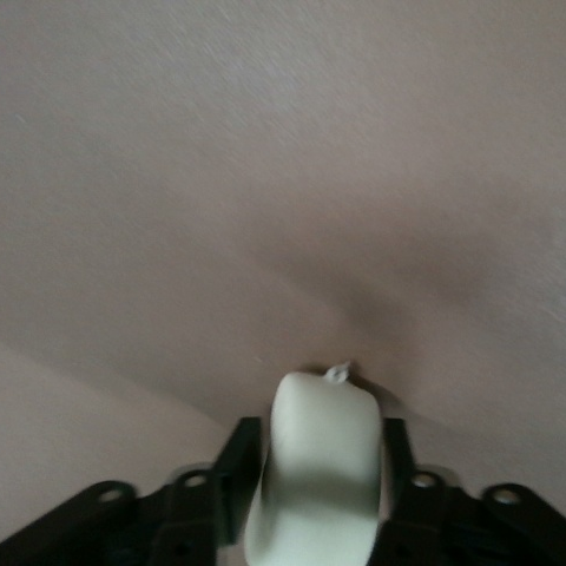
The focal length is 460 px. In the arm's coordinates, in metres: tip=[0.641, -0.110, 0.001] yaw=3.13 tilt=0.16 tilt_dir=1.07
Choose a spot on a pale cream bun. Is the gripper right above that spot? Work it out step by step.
Pale cream bun: pixel (322, 472)
Where the gripper would land: (320, 460)
Offset right in the picture ≈ 0.006 m
Offset up in the picture ≈ 0.019 m (as if seen from straight overhead; perspective puts the point's pixel below the landing spot)
Picture right, in the arm's axes = (cos(yaw), sin(yaw)) = (cos(3.13), sin(3.13)) = (-1.000, 0.012)
Picture up, in the arm's axes = (-sin(yaw), cos(yaw)) = (-0.012, -1.000)
Move = offset right × picture right + offset up × picture up = 0.006 × (-1.000, 0.012) + 0.019 × (-0.012, -1.000) = (-0.006, -0.019) m
New position = tip + move = (0.641, -0.110) + (-0.006, -0.019) = (0.635, -0.129) m
Length of the move = √((-0.006)² + (-0.019)²) = 0.01992 m
Lined up (within 0.02 m)? 0.01992 < 0.02, so yes
